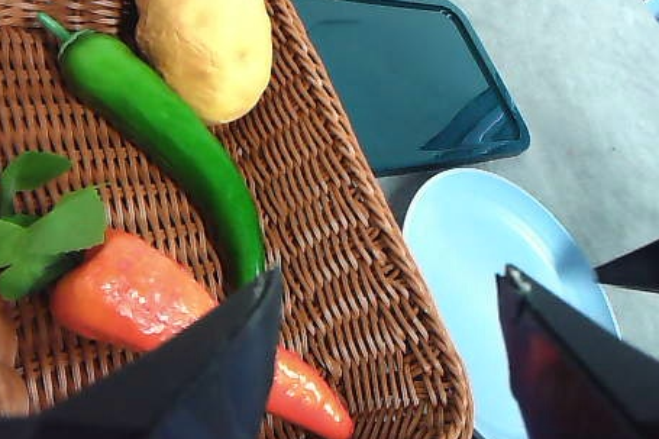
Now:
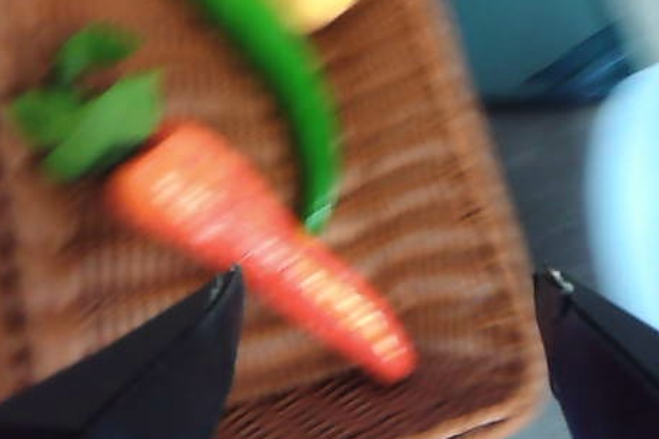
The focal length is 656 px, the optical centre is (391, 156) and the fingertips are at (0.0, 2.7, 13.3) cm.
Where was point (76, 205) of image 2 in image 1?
[20, 322]
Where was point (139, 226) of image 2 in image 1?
[92, 329]
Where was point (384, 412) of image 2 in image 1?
out of view
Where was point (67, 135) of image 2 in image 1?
[18, 255]
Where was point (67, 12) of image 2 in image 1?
out of view
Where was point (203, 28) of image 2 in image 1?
[125, 137]
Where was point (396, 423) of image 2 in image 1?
out of view
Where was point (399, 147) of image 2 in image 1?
[315, 223]
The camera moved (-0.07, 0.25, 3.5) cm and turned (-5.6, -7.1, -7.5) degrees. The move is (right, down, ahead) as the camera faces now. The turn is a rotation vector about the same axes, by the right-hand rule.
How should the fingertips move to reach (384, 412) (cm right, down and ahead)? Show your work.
Same point in image 1: out of view, so can't triangulate
Estimated depth ≈ 25.3 cm
Right of the camera = (x − centre x) × depth / focal length = (384 − 391) × 25.3 / 656 = -0.3 cm
Down from the camera = (y − centre y) × depth / focal length = (412 − 156) × 25.3 / 656 = 9.9 cm
Offset = (right, down, depth) − fingertips = (-0.3, 9.9, 25.3) − (0.0, 2.7, 13.3) = (-0.3, 7.2, 12.0) cm
If I closed now, would that point be between the fingertips? no
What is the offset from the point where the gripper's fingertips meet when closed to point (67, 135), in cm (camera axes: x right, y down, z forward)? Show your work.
Same point in image 1: (18, 255)
Lens distortion: small
Corrected for the turn = (18, 255) rotated by (5.6, 7.1, 7.5) degrees = (116, 145)
Parallax in x = 116 − 67 = 49 px
Pixels from centre = 116 − 391 = -275 px
Depth = (focal length × move right − pixels from centre × move ahead) / parallax = (656 × (-0.07) − (-275) × 3.5) / 49 = (-45.92 − (-962.5)) / 49 = 916.58 / 49 = 18.7 cm
Right of the camera = (x − centre x) × depth / focal length = (67 − 391) × 18.7 / 656 = -9.2 cm
Down from the camera = (y − centre y) × depth / focal length = (135 − 156) × 18.7 / 656 = -0.6 cm
Offset = (right, down, depth) − fingertips = (-9.2, -0.6, 18.7) − (0.0, 2.7, 13.3) = (-9.2, -3.3, 5.4) cm
If I closed now, would that point be between the fingertips? no
